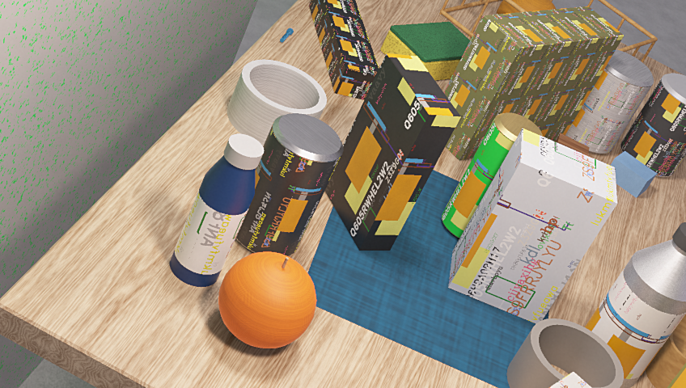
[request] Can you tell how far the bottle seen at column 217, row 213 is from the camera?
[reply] From where the picture was taken, the bottle seen at column 217, row 213 is about 105 cm away.
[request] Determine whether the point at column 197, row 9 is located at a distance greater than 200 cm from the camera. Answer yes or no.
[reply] no
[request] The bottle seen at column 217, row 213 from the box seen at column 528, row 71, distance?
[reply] The box seen at column 528, row 71 lies at a distance from the bottle seen at column 217, row 213 of about 48 cm.
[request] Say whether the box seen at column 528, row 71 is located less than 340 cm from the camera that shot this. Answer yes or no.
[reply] yes
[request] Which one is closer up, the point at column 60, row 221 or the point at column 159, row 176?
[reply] Of the point at column 60, row 221 and the point at column 159, row 176, the shallower in depth is the point at column 159, row 176.
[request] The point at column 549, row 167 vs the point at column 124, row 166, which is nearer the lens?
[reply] Of the point at column 549, row 167 and the point at column 124, row 166, nearest the camera position is the point at column 549, row 167.
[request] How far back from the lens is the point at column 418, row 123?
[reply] The distance between the lens and the point at column 418, row 123 is 115 cm.
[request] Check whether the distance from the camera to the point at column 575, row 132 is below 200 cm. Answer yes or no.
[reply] yes
